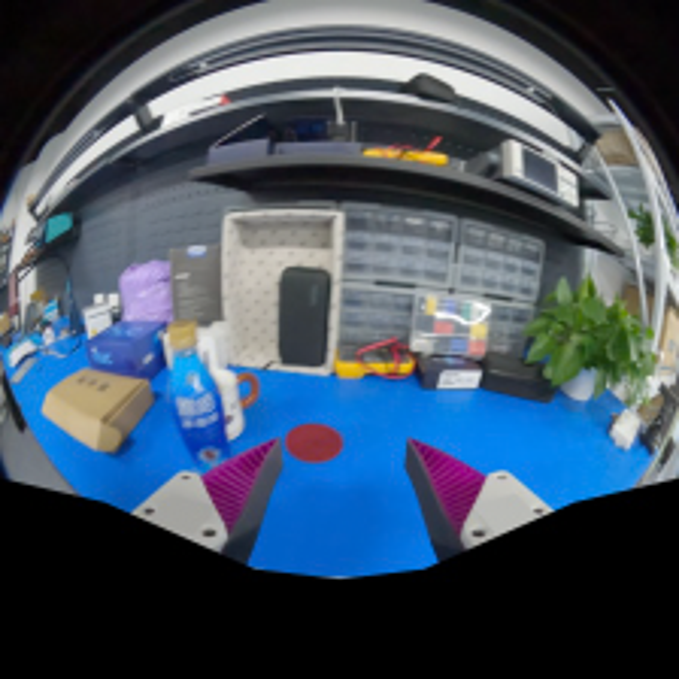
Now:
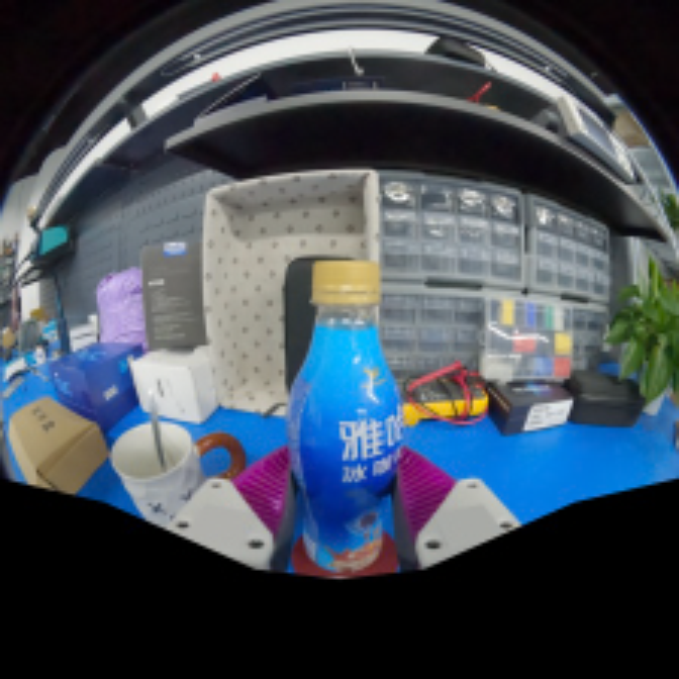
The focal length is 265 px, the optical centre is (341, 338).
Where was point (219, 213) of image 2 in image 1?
[234, 231]
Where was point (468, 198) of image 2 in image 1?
[411, 223]
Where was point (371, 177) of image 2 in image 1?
[337, 218]
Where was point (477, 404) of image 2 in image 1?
[403, 367]
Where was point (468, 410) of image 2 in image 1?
[396, 370]
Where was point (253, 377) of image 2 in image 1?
[252, 344]
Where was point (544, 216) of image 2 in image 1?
[475, 235]
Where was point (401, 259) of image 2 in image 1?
[358, 266]
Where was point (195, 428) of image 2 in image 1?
hidden
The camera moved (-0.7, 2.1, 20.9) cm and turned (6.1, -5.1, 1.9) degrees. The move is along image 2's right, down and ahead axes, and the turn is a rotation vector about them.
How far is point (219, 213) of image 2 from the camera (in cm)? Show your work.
In image 1: (234, 231)
Lens distortion: too large to triangulate
Depth by eye ≈ 34.6 cm
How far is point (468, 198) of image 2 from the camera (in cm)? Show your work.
In image 1: (411, 223)
Lens distortion: too large to triangulate
Depth by eye ≈ 35.7 cm
